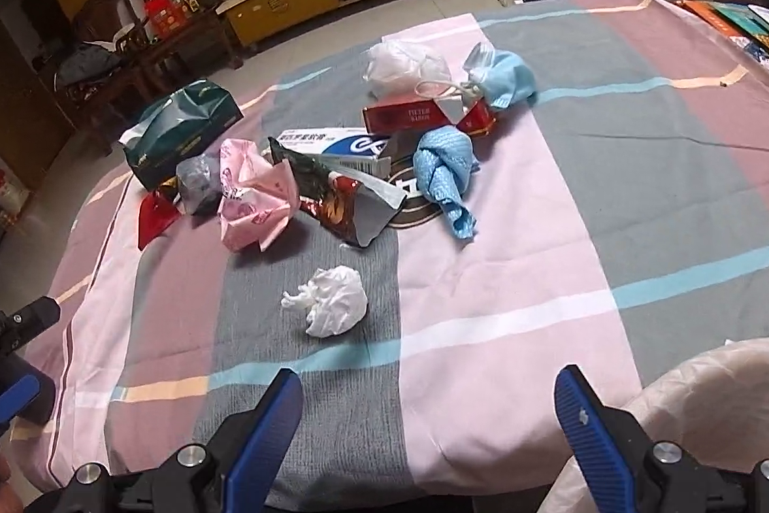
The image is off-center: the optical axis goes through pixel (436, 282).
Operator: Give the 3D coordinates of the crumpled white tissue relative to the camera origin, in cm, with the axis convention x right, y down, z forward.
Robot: (-5.7, 1.8, 21.6)
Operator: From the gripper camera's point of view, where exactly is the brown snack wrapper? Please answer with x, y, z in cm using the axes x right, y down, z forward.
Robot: (-6.7, -4.3, 28.6)
